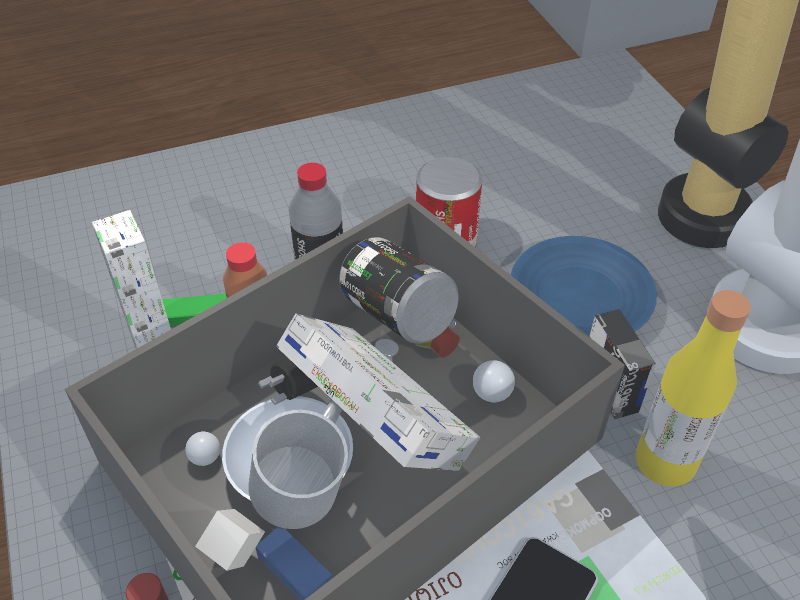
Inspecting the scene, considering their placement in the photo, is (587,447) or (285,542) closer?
(285,542)

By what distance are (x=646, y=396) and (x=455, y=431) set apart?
26.2cm

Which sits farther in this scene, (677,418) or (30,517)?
(30,517)

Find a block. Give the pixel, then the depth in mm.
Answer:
[230,539], 755 mm

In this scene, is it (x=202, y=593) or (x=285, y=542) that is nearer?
(x=202, y=593)

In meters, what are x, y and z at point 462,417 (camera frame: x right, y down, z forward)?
(0.064, 0.120, 0.905)

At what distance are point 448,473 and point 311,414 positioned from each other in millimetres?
167

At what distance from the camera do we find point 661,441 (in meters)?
0.817

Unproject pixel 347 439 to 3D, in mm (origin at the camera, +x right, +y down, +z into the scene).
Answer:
(-51, 135, 857)

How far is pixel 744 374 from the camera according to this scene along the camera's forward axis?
0.948 m

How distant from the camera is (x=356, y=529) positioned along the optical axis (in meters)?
0.821

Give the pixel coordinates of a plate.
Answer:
(587,280)

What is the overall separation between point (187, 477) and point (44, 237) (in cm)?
40.9

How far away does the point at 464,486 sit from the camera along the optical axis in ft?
2.358

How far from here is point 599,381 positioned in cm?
79.0

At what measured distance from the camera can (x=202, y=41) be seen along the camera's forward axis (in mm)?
3038

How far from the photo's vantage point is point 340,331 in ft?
2.840

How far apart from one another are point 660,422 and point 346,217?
18.97 inches

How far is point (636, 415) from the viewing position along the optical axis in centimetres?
91.3
